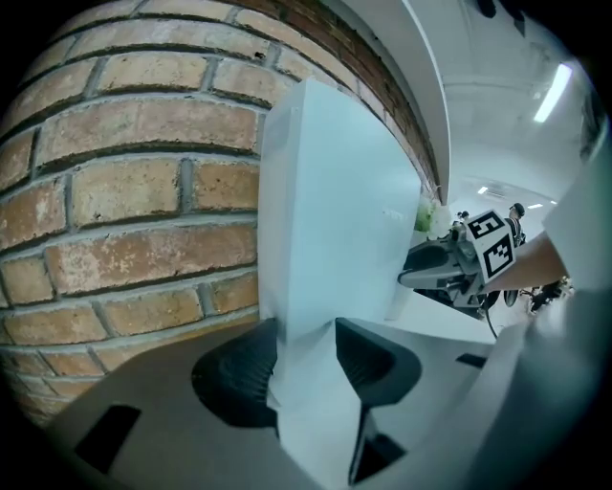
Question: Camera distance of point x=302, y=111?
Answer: Approximately 62 mm

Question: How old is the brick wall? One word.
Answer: Unknown

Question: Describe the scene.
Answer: A gripper with two black fingers is closed around the edge of a pale, flat, box-like object beside a brick wall. On the right, another gripper-like device with black-and-white square markers is near the object, with an arm behind it. Further back is a bright white room with ceiling lights and some blurry background items.

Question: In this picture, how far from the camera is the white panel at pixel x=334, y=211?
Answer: Approximately 88 mm

